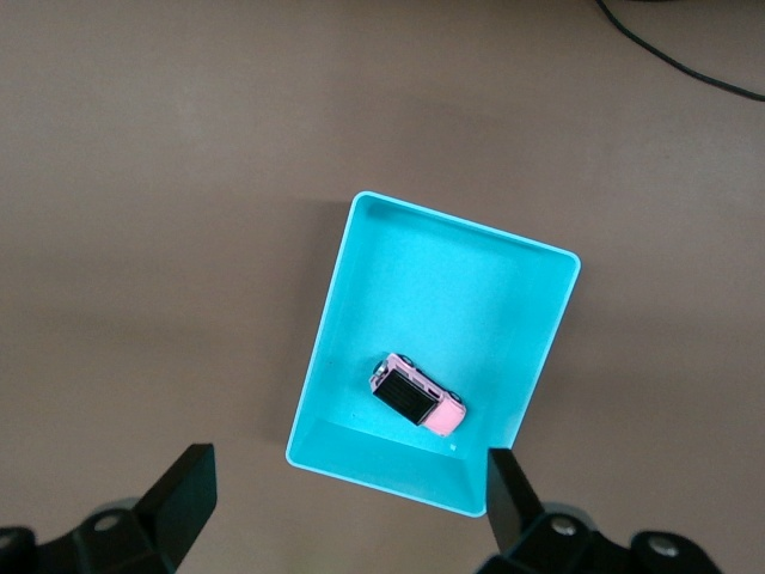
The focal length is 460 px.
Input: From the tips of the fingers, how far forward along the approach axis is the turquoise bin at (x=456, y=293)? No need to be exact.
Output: Looks like 16in.
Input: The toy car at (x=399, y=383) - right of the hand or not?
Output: Yes.
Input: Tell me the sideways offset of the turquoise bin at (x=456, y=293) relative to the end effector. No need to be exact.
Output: Around 4in to the right.
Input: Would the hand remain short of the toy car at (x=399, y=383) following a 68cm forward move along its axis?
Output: No.
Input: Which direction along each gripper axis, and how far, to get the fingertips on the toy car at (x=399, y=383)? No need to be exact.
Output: Move the gripper 1in to the right, 4in down and 15in forward.
